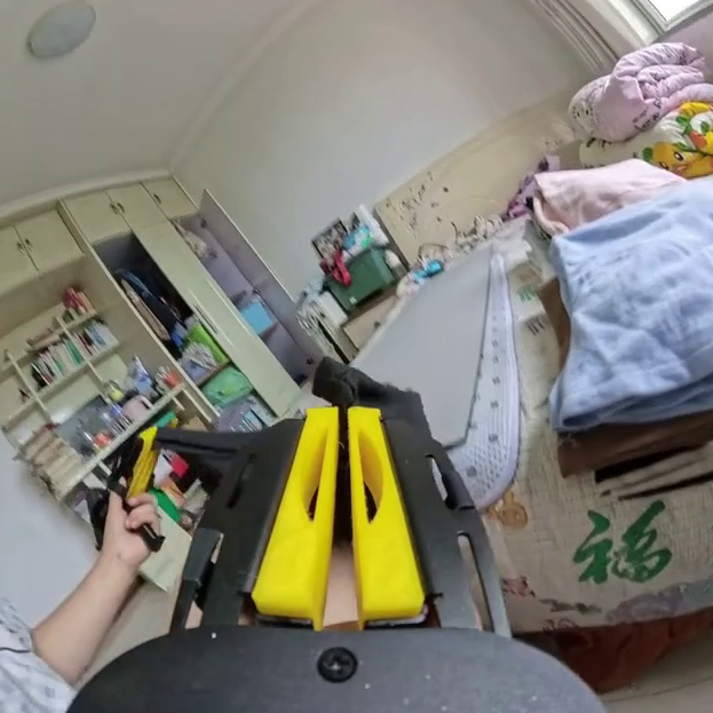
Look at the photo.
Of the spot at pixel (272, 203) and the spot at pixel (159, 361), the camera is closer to the spot at pixel (159, 361).
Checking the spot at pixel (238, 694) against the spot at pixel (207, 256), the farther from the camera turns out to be the spot at pixel (207, 256).
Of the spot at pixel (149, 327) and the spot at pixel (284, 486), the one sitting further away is the spot at pixel (149, 327).
